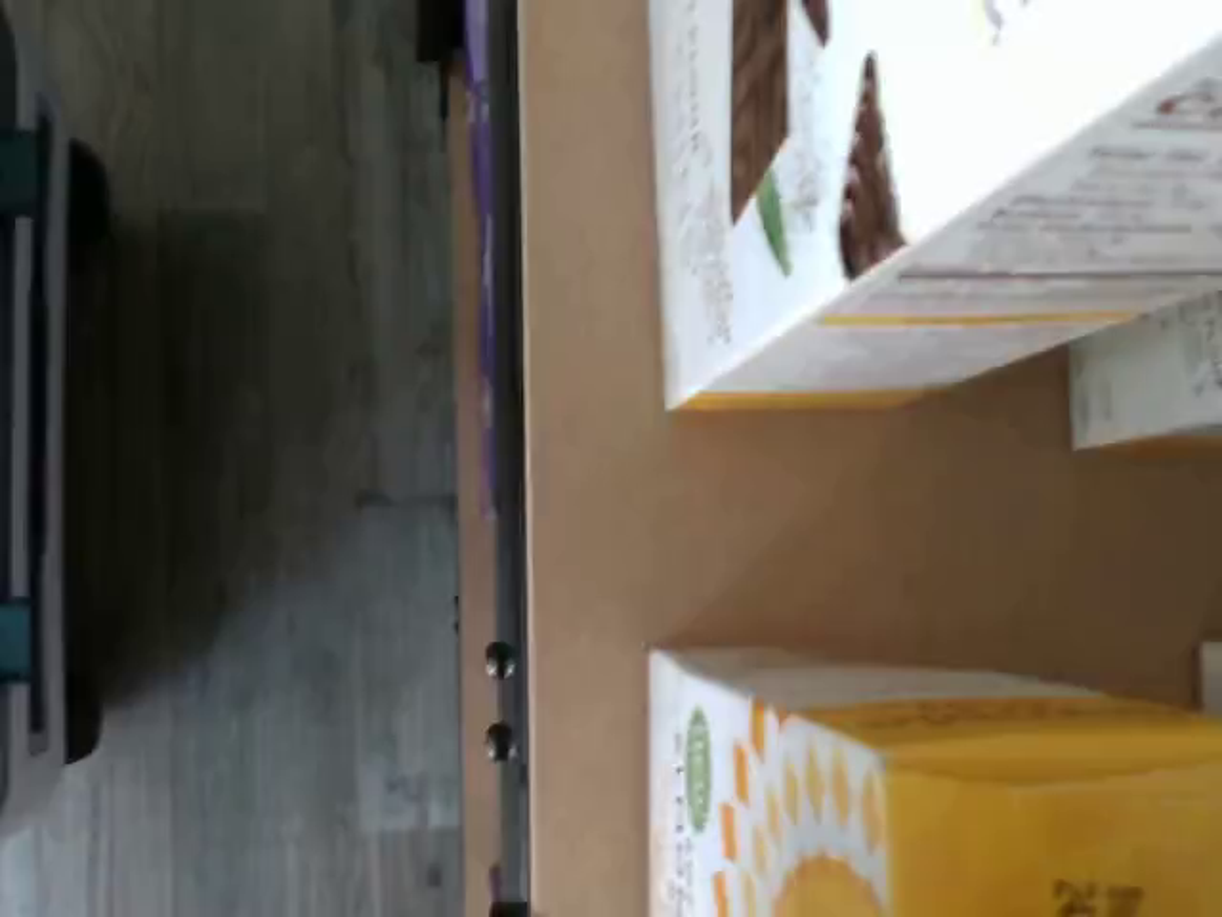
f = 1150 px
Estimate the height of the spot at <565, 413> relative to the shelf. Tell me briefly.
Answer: It's 0.0 cm up.
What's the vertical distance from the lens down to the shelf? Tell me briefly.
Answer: The camera is at 24.2 cm.
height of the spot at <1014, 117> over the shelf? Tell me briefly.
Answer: It's 15.4 cm up.
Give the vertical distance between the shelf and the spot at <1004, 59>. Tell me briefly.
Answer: It's 15.4 cm up.
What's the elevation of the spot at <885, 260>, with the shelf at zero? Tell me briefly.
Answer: Its height is 12.4 cm.
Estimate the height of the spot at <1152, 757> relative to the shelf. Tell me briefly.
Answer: It's 13.4 cm up.
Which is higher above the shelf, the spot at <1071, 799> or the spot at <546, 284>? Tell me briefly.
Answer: The spot at <1071, 799> is higher.
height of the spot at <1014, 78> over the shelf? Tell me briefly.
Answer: Its height is 15.5 cm.
